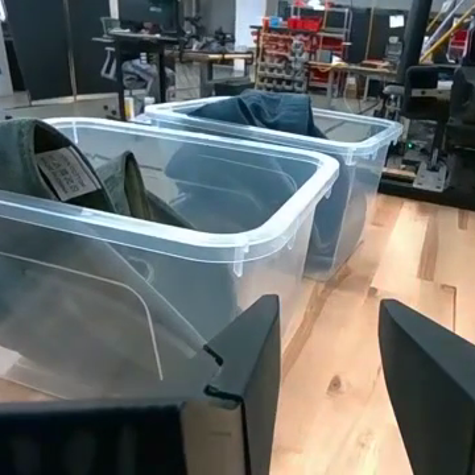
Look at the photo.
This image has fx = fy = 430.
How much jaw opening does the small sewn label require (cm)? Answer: About 2.0 centimeters
